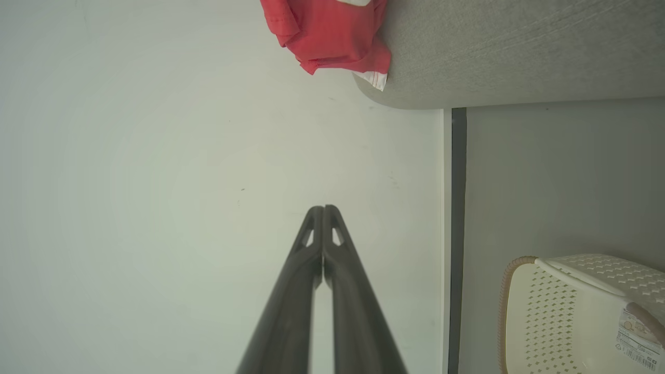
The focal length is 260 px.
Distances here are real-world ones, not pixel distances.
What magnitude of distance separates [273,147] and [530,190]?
0.555m

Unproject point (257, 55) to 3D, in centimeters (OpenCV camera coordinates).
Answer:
(-16.8, -33.2, 55.8)

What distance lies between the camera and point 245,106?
1.906 ft

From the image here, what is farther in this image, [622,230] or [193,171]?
[193,171]

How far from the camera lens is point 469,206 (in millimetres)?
670

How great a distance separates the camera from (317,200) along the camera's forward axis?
659mm

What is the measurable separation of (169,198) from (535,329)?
0.814 m

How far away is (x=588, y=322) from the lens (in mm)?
423

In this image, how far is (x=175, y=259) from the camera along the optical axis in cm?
64.4

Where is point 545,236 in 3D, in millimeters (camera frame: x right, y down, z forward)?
(403, 57, 479)

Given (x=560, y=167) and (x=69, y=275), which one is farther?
(x=69, y=275)

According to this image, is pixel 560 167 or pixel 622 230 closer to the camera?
pixel 622 230

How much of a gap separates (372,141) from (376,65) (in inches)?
14.20

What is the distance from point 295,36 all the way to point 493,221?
577 millimetres

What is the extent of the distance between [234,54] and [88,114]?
13.43 inches

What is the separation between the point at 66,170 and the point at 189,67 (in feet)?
1.178

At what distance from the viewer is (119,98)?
1.757 ft

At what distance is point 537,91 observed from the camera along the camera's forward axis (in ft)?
0.549

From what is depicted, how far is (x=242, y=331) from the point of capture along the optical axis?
721 mm

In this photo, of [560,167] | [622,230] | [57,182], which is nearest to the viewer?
[622,230]

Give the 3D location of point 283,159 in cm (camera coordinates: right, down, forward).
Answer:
(-12.3, -11.4, 62.3)

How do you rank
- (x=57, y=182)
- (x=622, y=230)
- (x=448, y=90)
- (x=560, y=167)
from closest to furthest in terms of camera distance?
(x=448, y=90) < (x=622, y=230) < (x=560, y=167) < (x=57, y=182)

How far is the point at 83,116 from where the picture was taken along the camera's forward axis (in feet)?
1.741
